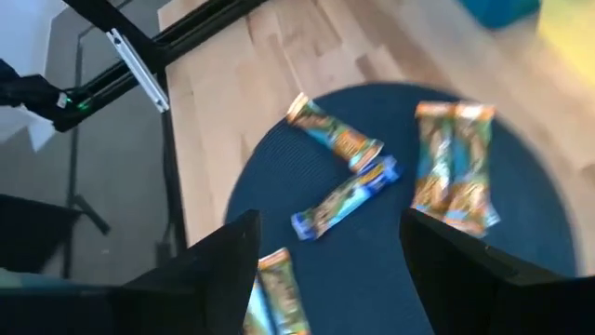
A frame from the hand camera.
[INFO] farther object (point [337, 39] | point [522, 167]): point [337, 39]
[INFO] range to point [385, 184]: 13.2 inches
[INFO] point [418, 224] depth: 3.5 inches
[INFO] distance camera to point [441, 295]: 3.1 inches
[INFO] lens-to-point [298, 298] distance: 13.3 inches
